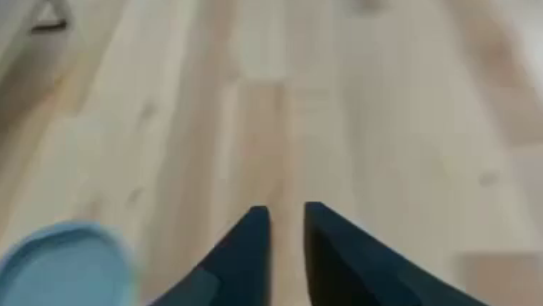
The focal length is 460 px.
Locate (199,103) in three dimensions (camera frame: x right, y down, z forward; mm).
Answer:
(-55, -37, 343)

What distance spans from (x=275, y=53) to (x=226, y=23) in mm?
63

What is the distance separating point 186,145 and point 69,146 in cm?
8.6

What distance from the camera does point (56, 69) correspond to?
0.380 m

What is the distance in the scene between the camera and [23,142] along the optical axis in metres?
0.327

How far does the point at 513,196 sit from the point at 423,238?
63 mm

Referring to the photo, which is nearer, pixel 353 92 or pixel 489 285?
pixel 489 285

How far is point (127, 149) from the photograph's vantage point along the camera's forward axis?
0.317m

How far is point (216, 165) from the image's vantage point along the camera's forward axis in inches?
12.00

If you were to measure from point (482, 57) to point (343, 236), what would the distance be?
1.057 ft

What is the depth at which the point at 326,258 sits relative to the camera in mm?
86

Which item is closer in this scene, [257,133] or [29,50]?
[257,133]

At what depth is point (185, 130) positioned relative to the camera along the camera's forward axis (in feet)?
1.071

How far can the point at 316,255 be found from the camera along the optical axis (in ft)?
0.303

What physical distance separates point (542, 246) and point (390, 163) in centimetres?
9.2

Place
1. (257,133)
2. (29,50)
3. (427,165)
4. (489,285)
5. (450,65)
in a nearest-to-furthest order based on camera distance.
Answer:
(489,285) → (427,165) → (257,133) → (450,65) → (29,50)

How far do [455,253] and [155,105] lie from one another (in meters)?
0.226

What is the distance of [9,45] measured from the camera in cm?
33.5

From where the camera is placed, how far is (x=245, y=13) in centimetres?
41.6

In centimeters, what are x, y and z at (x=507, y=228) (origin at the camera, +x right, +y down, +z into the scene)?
(13.1, 4.2, 26.6)

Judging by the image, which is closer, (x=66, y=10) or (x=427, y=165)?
(x=427, y=165)

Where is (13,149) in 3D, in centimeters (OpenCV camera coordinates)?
(-18.7, -0.3, 32.2)

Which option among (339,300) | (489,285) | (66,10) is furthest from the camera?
(66,10)
